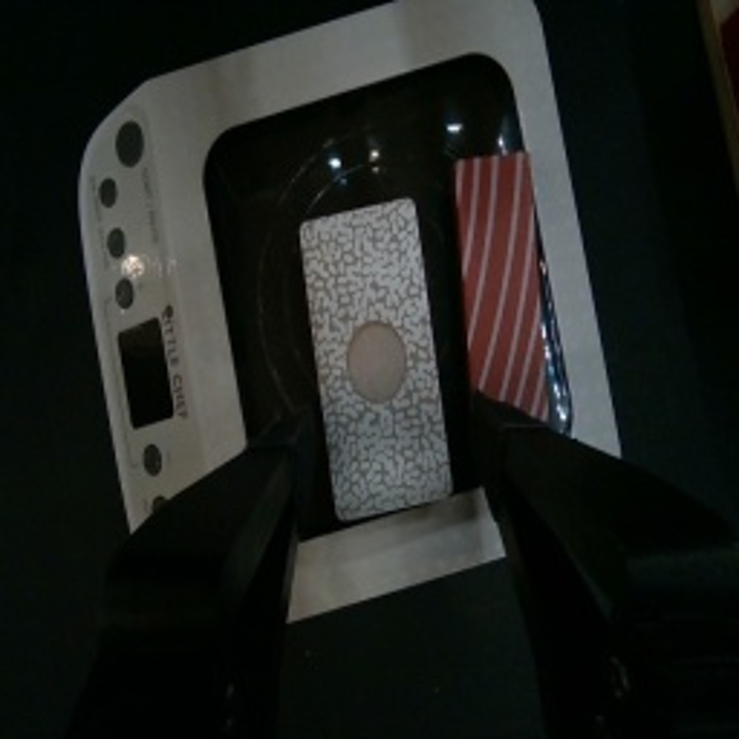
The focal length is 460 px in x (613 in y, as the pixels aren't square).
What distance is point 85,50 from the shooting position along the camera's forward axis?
198mm

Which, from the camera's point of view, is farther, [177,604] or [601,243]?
[601,243]

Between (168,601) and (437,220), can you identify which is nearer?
(168,601)

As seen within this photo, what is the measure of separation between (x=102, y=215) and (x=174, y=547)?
0.14m

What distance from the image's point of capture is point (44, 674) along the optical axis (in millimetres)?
183

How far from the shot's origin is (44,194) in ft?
0.64

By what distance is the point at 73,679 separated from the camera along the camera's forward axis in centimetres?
18.3

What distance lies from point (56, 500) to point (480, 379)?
0.18 meters

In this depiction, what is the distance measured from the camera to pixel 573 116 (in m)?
0.20

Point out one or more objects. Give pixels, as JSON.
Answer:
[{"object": "red-striped packet", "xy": [506, 275]}, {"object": "white stove", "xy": [206, 177]}, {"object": "rice", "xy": [376, 362]}]

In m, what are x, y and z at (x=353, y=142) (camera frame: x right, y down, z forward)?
(-0.007, -0.065, 0.174)

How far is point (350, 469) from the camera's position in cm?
15.7

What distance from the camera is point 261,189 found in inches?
6.86

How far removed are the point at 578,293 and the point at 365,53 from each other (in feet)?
0.34

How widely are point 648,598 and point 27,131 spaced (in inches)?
9.97

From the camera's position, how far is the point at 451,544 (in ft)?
0.55

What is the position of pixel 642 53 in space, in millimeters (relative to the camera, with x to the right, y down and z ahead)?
(119, -103, 197)
